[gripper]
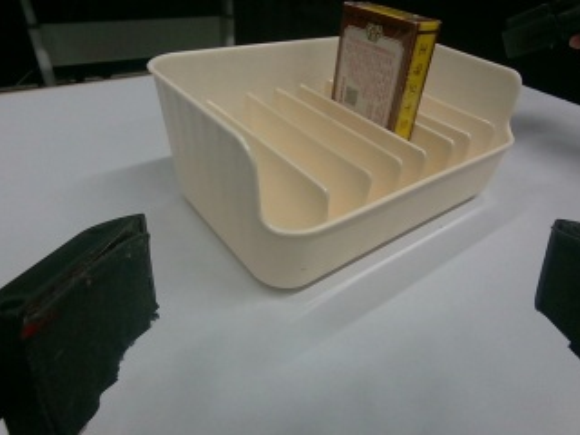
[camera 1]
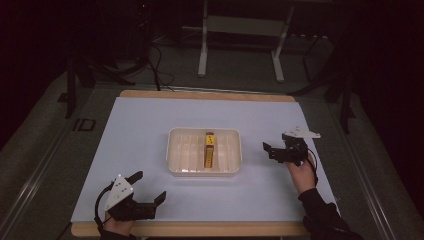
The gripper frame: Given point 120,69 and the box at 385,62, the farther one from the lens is point 120,69.
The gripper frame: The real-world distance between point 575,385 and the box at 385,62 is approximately 0.207 meters.
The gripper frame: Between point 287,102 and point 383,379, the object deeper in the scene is point 287,102.
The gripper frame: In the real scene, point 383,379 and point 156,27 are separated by 1.866 meters, point to point.
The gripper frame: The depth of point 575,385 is 0.183 meters.
